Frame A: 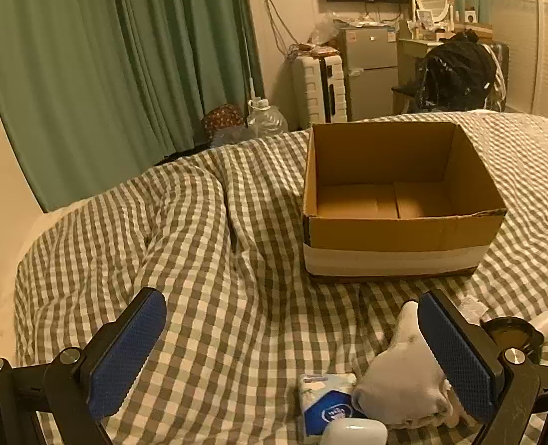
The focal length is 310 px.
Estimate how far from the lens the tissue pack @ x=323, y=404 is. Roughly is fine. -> Around 23 centimetres.
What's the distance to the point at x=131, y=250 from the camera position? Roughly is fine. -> Around 41 centimetres.
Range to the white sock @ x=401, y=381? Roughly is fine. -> Around 20 centimetres.
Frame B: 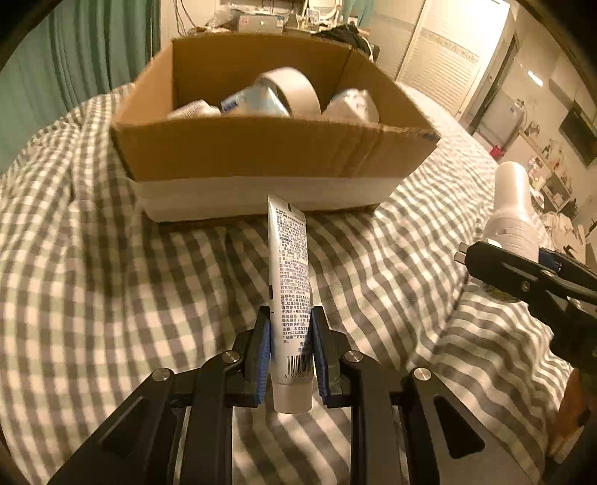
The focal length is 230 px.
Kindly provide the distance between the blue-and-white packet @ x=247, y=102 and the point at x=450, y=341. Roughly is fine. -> Around 27 centimetres.
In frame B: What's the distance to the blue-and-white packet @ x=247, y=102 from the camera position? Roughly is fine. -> Around 16 centimetres.
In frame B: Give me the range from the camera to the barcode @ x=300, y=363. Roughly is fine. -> Around 10 centimetres.
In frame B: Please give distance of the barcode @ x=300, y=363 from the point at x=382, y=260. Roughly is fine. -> Around 13 centimetres.
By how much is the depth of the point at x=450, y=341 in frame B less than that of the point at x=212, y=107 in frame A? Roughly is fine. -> 213 centimetres.
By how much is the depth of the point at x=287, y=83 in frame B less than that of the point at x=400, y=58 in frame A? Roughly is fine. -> 174 centimetres.
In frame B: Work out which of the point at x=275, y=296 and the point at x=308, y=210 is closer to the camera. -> The point at x=275, y=296.
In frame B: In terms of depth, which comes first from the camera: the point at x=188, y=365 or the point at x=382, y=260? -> The point at x=188, y=365.
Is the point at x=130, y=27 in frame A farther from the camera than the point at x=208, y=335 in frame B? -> Yes.
